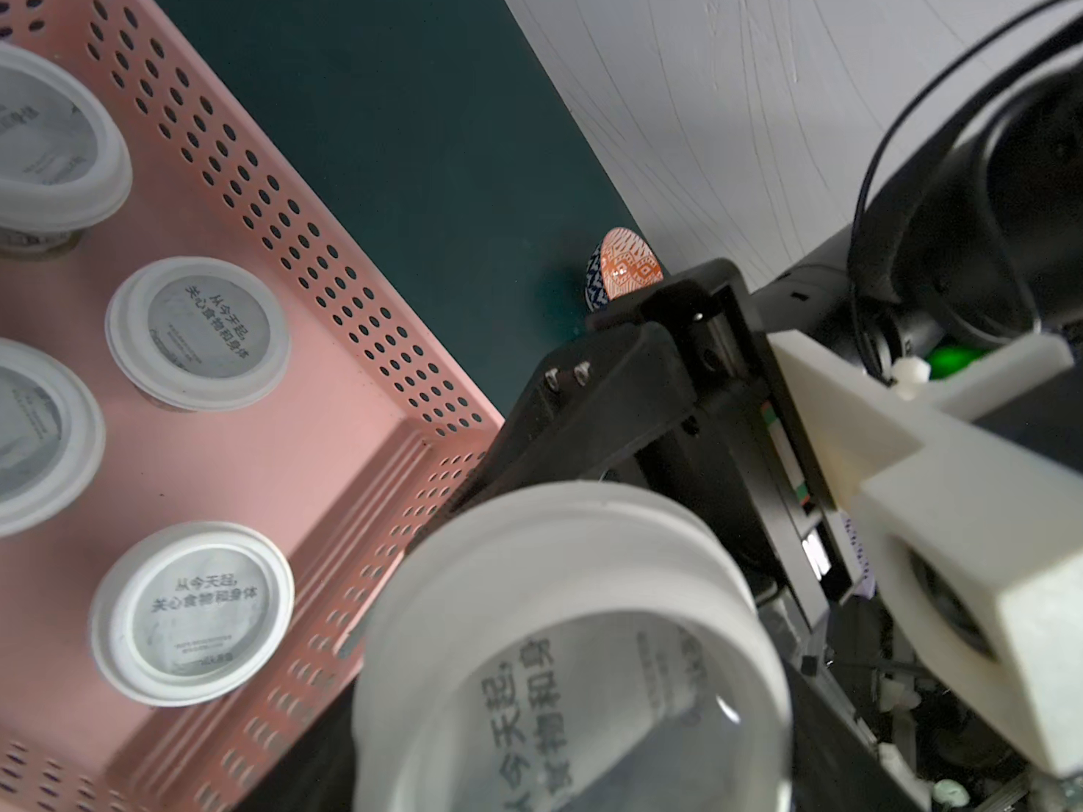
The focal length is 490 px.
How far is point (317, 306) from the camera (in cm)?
33.1
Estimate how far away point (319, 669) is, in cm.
26.5
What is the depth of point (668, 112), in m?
0.606
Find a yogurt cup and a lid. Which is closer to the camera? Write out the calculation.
Yogurt cup: at (197, 325), depth ≈ 23.4 cm
Lid: at (1, 136), depth ≈ 19.6 cm
Compare the depths: 19.6 < 23.4
Answer: lid
